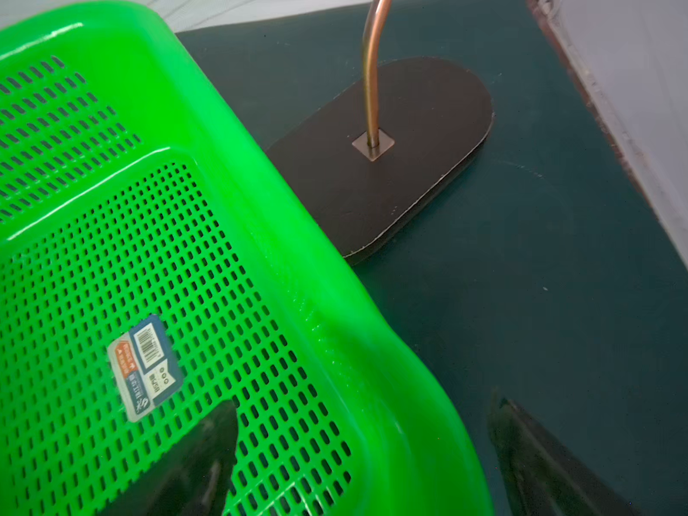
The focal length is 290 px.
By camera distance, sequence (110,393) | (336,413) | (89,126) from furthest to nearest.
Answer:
1. (89,126)
2. (110,393)
3. (336,413)

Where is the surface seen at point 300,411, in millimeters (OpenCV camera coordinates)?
(-24, 83, 172)

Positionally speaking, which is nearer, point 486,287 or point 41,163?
point 486,287

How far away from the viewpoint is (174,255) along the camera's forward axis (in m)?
0.22

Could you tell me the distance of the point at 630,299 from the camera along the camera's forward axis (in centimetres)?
18.2

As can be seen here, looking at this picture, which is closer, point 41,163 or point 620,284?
point 620,284

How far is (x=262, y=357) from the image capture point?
0.610 feet

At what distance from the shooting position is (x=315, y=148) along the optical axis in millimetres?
241

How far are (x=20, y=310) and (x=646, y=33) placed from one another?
53.7 cm

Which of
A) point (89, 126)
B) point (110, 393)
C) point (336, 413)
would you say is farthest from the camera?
point (89, 126)

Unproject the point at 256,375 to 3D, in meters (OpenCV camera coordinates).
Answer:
(-0.053, 0.067, 0.183)

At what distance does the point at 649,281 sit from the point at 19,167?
0.47 metres

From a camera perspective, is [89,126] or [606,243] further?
[89,126]

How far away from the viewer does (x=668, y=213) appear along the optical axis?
202 millimetres

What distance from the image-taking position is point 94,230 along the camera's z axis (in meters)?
0.25

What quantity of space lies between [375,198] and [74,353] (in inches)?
9.07

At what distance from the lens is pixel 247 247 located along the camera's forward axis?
0.21 metres

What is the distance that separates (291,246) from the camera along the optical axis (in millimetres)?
119

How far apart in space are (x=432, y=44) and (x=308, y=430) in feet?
1.16

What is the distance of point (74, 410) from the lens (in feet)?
0.65

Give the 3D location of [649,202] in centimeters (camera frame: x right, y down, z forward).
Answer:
(23.5, -3.9, 20.6)

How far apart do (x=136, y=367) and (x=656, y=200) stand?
1.276 feet

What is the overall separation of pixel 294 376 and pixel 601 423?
0.591 ft
